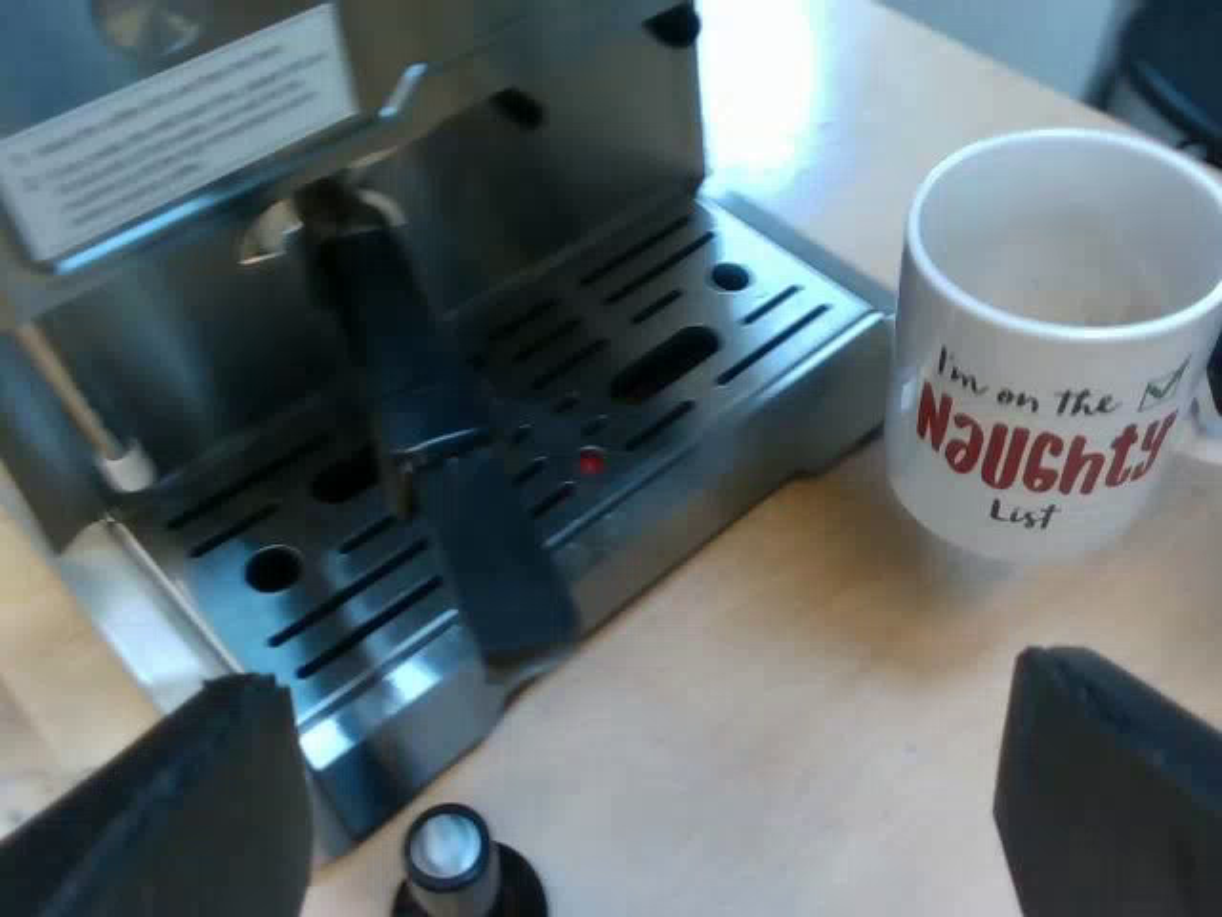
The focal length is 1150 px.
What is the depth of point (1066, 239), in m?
0.344
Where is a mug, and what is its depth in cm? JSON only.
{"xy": [1051, 363], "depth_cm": 29.2}
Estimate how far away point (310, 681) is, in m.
0.358
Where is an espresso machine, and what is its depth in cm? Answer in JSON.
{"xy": [478, 172], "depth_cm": 42.4}
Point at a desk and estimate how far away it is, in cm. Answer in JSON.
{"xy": [802, 650], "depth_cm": 43.2}
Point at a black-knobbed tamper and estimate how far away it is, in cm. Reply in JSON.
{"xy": [451, 860], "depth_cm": 31.1}
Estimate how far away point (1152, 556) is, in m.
0.462
